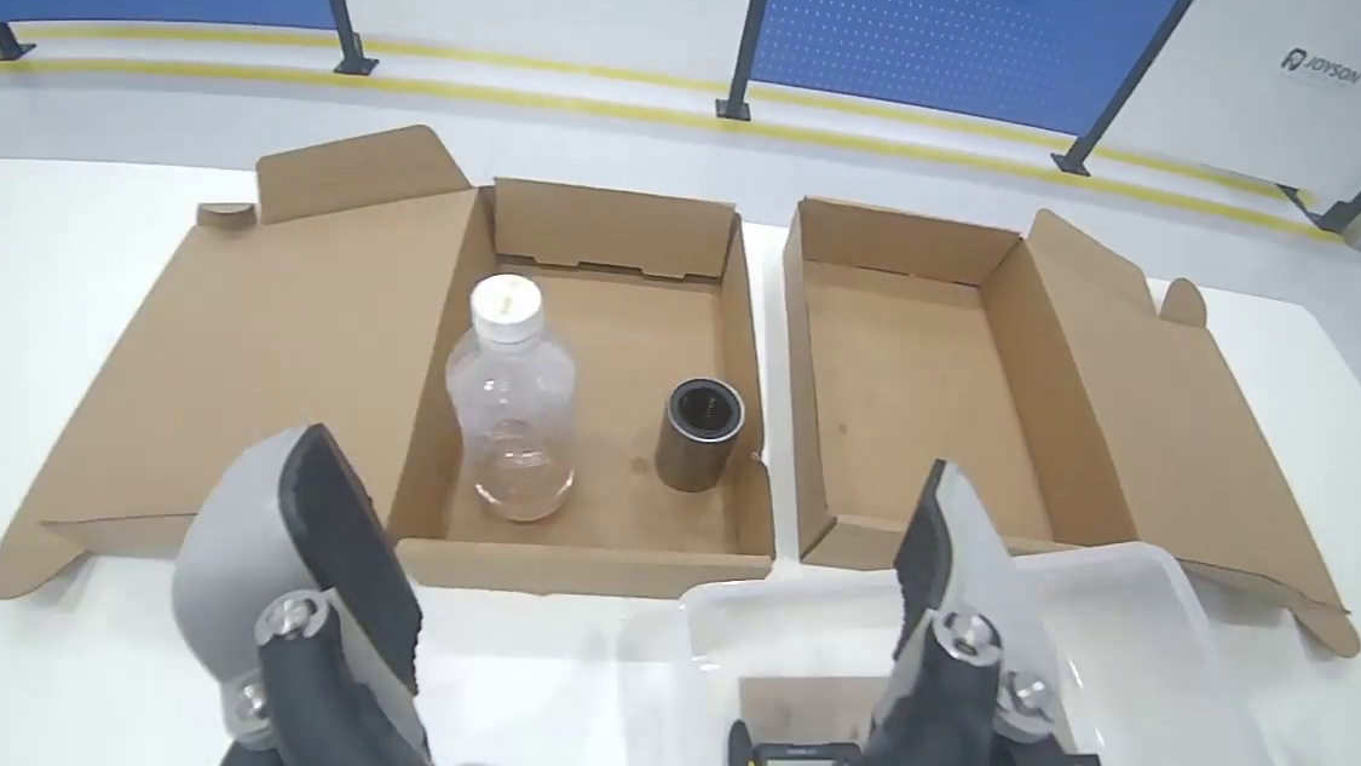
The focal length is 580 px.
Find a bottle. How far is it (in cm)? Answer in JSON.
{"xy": [506, 374], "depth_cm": 27.6}
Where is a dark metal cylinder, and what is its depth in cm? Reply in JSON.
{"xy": [704, 414], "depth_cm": 38.4}
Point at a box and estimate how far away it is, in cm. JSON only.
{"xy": [1097, 419], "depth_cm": 40.5}
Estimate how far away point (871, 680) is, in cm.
35.8
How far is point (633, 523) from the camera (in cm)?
39.8
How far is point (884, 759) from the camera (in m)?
0.068
